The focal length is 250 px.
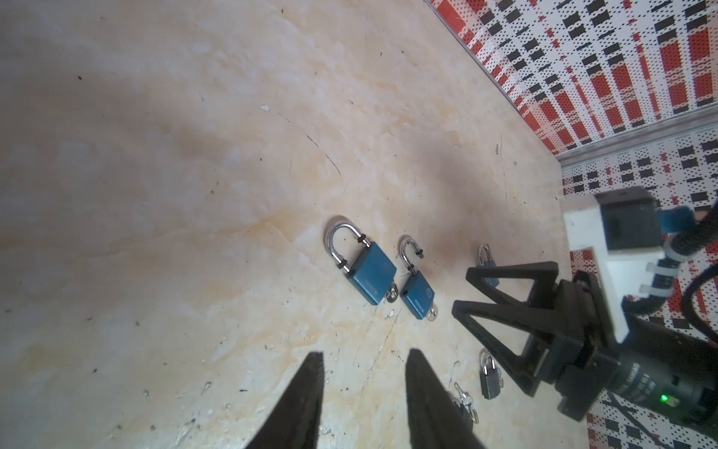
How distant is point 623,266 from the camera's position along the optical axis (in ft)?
0.53

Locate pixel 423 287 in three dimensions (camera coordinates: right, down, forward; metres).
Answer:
(0.066, 0.069, 0.283)

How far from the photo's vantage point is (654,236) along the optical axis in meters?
0.15

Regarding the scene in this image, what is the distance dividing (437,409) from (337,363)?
0.584 feet

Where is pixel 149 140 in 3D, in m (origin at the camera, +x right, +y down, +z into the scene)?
(-0.142, -0.050, 0.167)

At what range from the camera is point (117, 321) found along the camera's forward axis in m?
0.14

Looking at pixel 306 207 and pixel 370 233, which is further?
pixel 370 233

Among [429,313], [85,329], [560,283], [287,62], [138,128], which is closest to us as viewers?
[85,329]

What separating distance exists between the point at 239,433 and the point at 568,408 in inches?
9.01

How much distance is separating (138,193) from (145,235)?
0.99 inches

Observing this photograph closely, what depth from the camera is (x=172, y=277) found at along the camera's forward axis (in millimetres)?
163

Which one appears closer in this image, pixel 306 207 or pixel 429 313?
pixel 306 207

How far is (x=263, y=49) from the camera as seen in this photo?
22.7 centimetres

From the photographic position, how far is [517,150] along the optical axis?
21.80 inches

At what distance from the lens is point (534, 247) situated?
527mm

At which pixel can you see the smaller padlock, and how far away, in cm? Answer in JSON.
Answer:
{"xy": [417, 298], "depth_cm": 27.6}

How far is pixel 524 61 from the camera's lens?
552 mm

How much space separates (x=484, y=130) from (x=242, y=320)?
480mm
